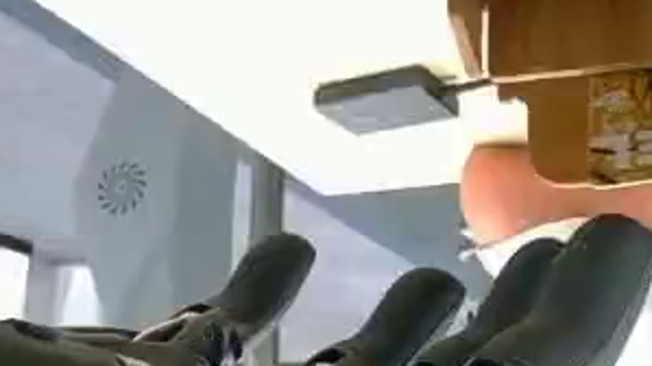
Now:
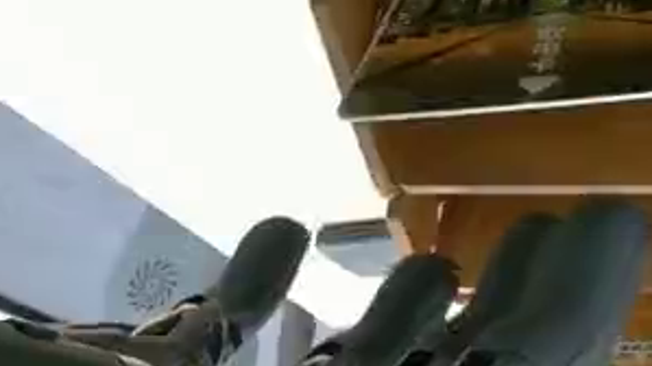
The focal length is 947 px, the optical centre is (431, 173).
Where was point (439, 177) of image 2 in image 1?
out of view
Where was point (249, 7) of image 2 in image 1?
out of view
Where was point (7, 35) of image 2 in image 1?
out of view
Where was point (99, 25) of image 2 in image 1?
out of view
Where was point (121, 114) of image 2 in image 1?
out of view
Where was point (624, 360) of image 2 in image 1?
out of view
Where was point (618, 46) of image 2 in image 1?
out of view
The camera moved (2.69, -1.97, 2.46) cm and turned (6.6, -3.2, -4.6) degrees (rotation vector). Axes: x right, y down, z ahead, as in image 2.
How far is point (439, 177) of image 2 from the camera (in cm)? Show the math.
In image 1: out of view, so can't triangulate
Depth ~ 18.3 cm
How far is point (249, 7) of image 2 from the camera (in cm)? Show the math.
In image 1: out of view, so can't triangulate
Depth ~ 32.6 cm
